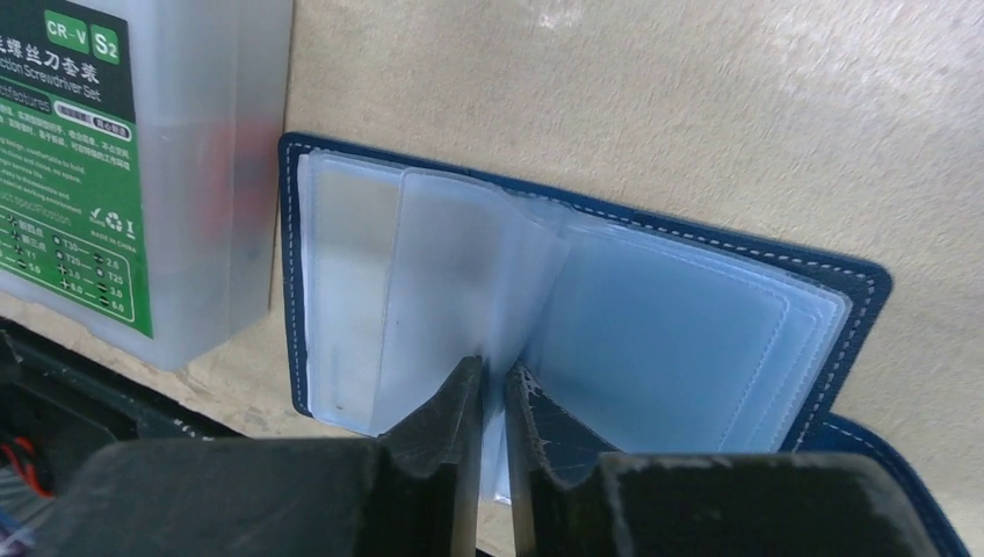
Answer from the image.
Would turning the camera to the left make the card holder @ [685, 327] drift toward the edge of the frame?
yes

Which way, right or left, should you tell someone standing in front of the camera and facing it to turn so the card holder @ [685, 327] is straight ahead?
left

